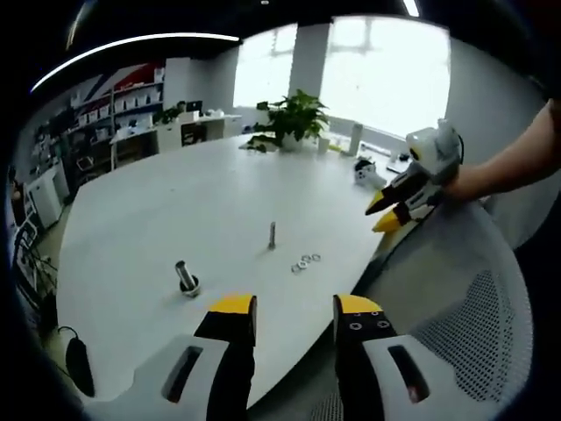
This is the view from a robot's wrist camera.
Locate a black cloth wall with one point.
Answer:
I can't tell, because I don't see any black cloth wall.
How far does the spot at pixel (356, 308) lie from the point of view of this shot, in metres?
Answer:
It's about 0.084 metres away.
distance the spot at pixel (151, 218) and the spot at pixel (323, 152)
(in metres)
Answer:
About 0.951 metres apart.
